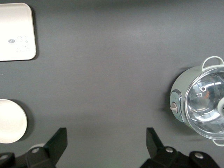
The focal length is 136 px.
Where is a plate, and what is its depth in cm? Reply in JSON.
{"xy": [10, 120], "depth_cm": 60.2}
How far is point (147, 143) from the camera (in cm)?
14.4
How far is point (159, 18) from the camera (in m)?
0.535
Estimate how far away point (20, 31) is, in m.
0.556
